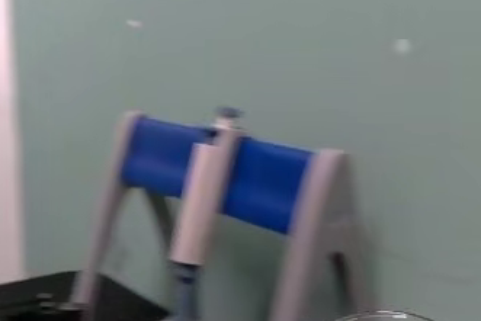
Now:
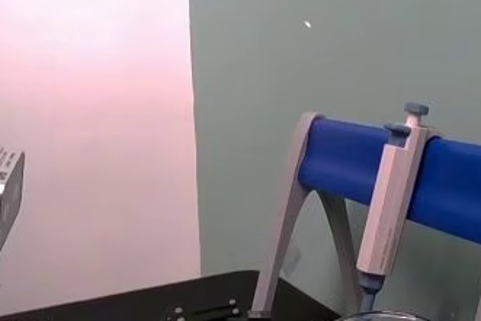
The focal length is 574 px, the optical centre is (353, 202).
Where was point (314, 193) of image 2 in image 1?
[139, 191]
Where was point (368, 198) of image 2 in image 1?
[182, 193]
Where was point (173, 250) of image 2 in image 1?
out of view
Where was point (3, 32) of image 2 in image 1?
out of view
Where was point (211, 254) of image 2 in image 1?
[36, 253]
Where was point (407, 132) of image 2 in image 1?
[218, 133]
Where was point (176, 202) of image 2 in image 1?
out of view
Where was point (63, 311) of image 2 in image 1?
out of view
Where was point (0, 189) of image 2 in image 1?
out of view
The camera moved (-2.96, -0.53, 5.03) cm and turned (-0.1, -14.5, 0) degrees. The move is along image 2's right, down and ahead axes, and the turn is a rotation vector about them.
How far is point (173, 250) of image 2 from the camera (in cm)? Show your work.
Match in image 1: out of view, so can't triangulate
Estimated depth ~ 110.6 cm
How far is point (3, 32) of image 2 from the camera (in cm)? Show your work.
Match in image 1: out of view, so can't triangulate
Estimated depth ~ 87.9 cm
